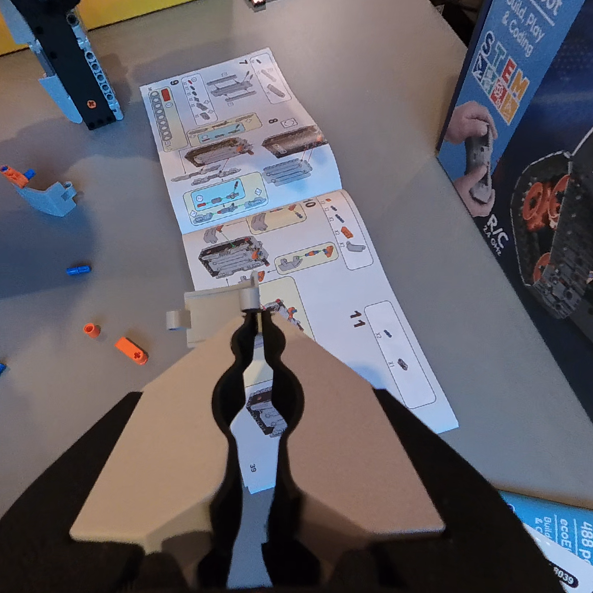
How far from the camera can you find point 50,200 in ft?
0.94

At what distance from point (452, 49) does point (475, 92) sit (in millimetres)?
158

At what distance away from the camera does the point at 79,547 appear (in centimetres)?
5.4

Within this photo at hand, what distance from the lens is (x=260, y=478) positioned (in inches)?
7.97

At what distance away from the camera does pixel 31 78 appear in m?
0.39

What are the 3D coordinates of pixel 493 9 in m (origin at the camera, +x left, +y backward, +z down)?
(-0.100, -0.237, -0.144)

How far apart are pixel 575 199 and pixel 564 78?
52 mm

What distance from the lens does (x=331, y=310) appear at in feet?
0.84

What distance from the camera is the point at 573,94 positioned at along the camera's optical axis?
7.75 inches

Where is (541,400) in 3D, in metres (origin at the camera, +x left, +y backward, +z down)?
(-0.138, -0.228, 0.063)

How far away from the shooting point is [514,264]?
0.26 meters

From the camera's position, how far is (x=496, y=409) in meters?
0.23

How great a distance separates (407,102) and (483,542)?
1.175 feet

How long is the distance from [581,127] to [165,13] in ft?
1.35

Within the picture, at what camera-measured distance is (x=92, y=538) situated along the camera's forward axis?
0.06 metres

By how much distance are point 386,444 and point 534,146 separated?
0.675 ft

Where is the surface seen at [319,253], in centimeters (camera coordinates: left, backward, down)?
(-1.3, -27.2, -2.4)
